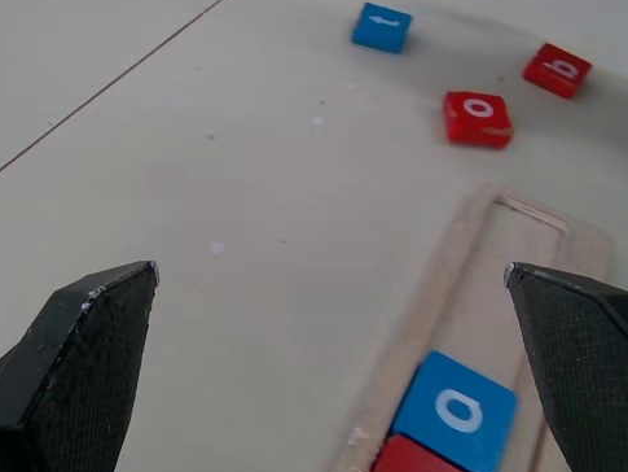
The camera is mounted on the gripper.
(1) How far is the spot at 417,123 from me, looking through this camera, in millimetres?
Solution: 256 millimetres.
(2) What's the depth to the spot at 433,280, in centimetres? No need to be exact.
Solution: 19 centimetres.
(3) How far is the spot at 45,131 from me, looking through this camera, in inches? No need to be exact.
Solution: 8 inches.
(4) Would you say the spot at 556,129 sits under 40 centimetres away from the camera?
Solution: Yes.
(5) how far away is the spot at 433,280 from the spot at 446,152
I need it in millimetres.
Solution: 78 millimetres.
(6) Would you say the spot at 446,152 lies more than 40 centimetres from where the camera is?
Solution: No.
